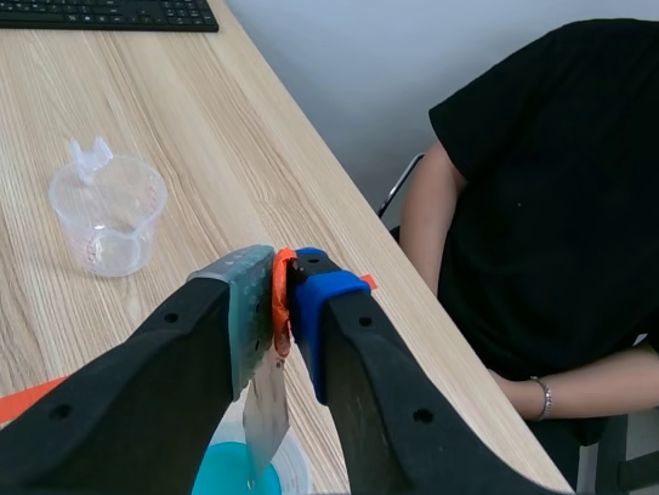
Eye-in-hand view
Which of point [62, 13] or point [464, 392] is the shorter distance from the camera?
point [464, 392]
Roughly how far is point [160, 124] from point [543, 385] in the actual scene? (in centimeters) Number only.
61.9
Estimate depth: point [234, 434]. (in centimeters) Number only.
39.4
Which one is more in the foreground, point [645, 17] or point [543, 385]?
point [543, 385]
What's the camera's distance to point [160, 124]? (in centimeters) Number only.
59.9
